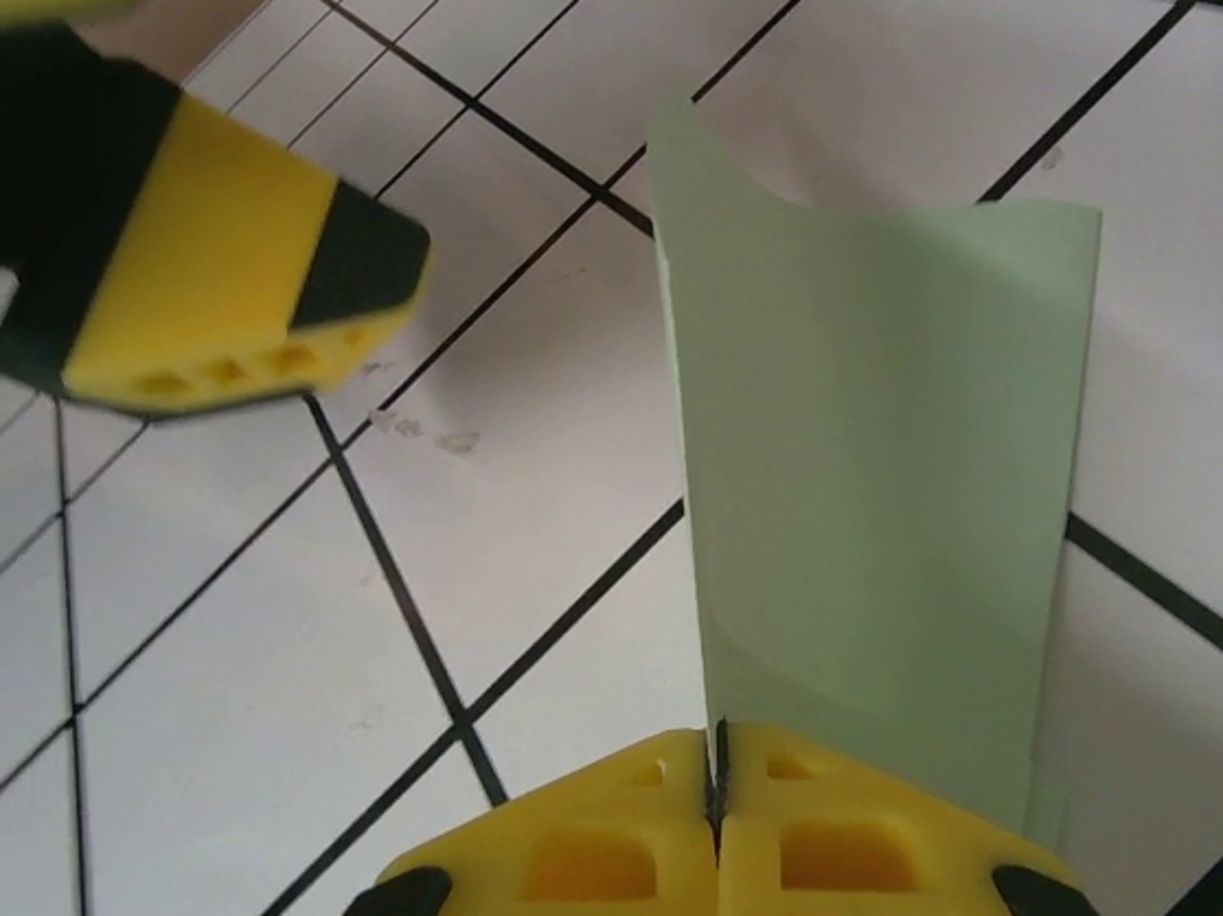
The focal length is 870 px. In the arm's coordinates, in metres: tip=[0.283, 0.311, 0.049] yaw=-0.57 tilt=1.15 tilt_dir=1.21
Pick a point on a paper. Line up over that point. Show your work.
Paper: at (877, 494)
Spot straight below the gripper: (841, 851)
Offset right in the picture ≈ 0.014 m
Offset up in the picture ≈ 0.053 m
Picture right, in the arm's axes = (cos(yaw), sin(yaw)) = (cos(-0.57), sin(-0.57)) = (0.842, -0.540)
Picture up, in the arm's axes = (-sin(yaw), cos(yaw)) = (0.540, 0.842)
Move = offset right × picture right + offset up × picture up = 0.014 × (0.842, -0.540) + 0.053 × (0.540, 0.842) = (0.040, 0.037) m
Goal = tip + move = (0.283, 0.311) + (0.040, 0.037) = (0.323, 0.348) m
Distance to move = √(0.040² + 0.037²) = 0.054 m
Lined up already (within 0.02 m)? 0.054 ≥ 0.02, so no
